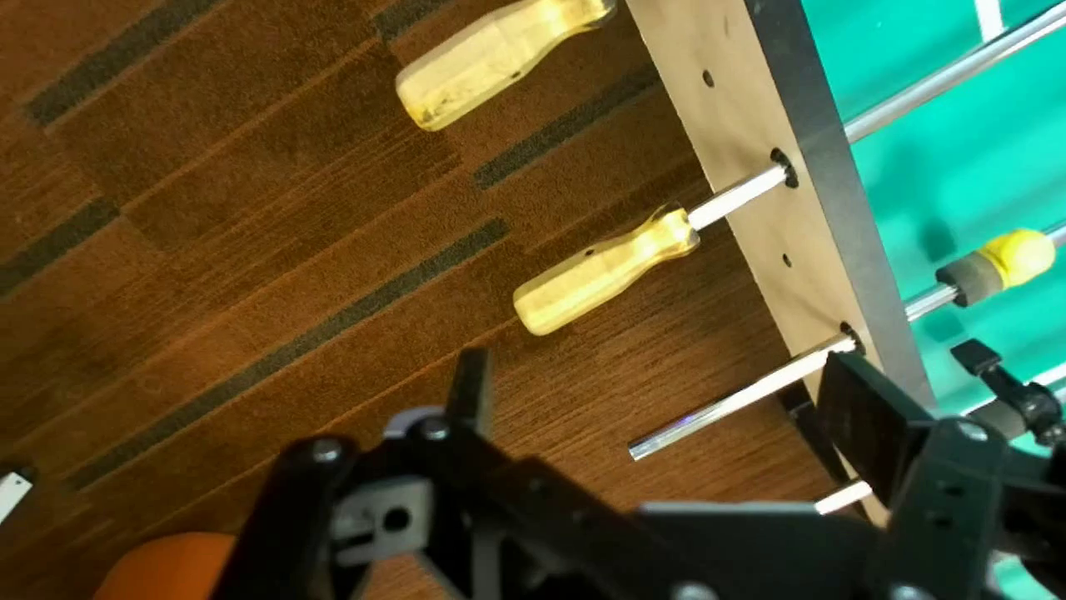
- Jaw opening for the tan handle near <594, 276>?
- Probably around 0.036 metres.
- Depth to the tan handle near <594, 276>, please.
- It's about 0.390 metres away.
- how big is the tan handle near <594, 276> lengthwise
- I make the tan handle near <594, 276> about 0.123 metres.
